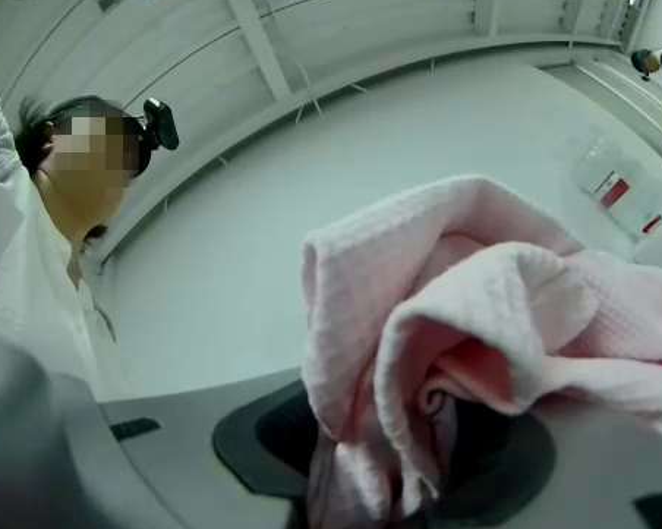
Question: Camera-to-spot at pixel (530, 79) range in inches?
Answer: 38.2

Question: What's the camera's distance to the spot at pixel (279, 348) in inches?
Answer: 34.7

Question: Which one's further back, the spot at pixel (300, 78) or the spot at pixel (542, 135)?
Answer: spot at pixel (300, 78)

Question: For this image, determine the depth of the spot at pixel (349, 154). Use inches.
Answer: 45.7

Question: Work out how far the spot at pixel (217, 204) is from the camera's viewpoint. Use inches.
Answer: 56.2

Question: Compute the norm of the vector from the spot at pixel (542, 135) to the spot at pixel (355, 161). Use inches.
Answer: 43.7

Question: distance from camera to the spot at pixel (355, 161) in inches?
Answer: 44.2

